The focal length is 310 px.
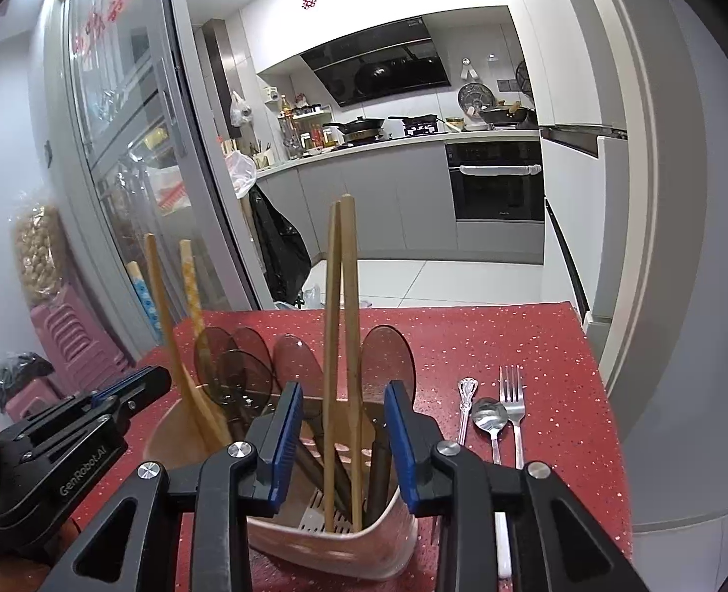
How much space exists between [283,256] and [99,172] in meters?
0.711

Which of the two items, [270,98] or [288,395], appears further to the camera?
[270,98]

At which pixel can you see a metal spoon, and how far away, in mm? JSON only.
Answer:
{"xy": [488, 415], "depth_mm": 265}

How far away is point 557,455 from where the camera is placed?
0.688 feet

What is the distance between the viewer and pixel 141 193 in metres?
0.616

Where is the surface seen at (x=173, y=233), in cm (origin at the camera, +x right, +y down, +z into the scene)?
(-49.6, -17.4, 69.5)

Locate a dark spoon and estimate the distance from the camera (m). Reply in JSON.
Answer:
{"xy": [388, 362], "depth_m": 0.140}

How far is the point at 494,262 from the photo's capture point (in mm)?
1763

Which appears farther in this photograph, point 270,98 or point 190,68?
point 270,98

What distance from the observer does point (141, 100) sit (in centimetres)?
43.4

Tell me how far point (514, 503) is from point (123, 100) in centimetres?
89.9

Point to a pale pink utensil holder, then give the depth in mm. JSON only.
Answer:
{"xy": [350, 543], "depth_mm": 97}

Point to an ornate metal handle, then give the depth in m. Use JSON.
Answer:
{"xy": [466, 398], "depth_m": 0.295}

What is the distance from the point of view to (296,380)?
16.9 centimetres

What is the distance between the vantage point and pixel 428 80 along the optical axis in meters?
1.742

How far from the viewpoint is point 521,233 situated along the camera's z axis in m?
1.591

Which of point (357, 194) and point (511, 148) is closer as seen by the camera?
point (511, 148)

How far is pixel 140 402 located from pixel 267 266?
0.832 metres

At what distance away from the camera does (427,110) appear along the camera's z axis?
1892mm

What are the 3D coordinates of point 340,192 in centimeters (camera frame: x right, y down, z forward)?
(-14.8, -68.8, 198.6)

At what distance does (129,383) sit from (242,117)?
244.4cm
